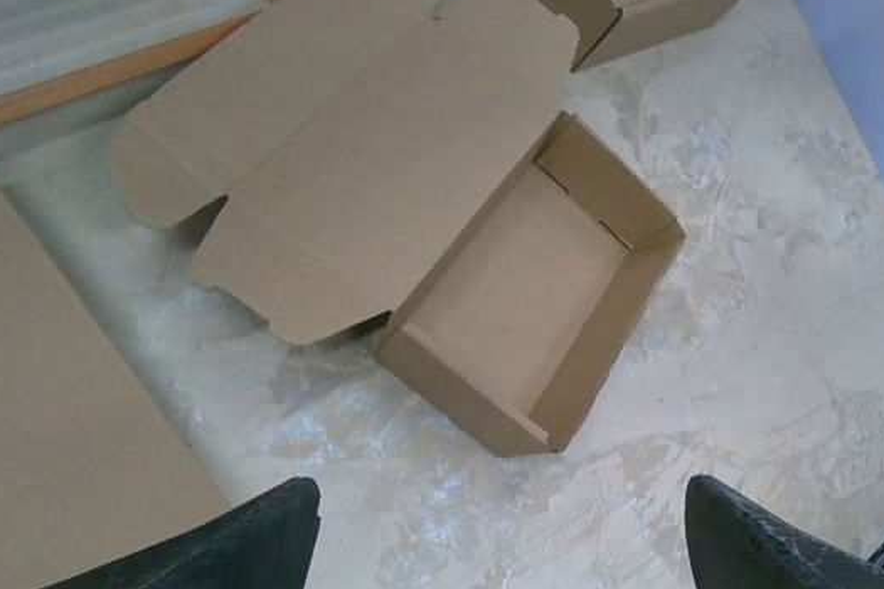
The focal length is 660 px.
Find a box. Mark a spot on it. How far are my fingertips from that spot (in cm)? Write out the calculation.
Where the fingertips would meet: pixel (501, 493), depth ~ 14.8 cm
Box: pixel (384, 184), depth ~ 32.4 cm
Ahead = object depth - fingertip depth = 32.4 - 14.8 = 17.6 cm
Right of the fingertips ~ -6.7 cm
Down from the fingertips ~ -12.3 cm
Distance = sqrt(ahead**2 + right**2 + down**2) = sqrt(17.6**2 + (-6.7)**2 + (-12.3)**2) = 22.5 cm
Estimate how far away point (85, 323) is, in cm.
25.6
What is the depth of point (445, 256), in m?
0.336
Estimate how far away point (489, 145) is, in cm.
35.4
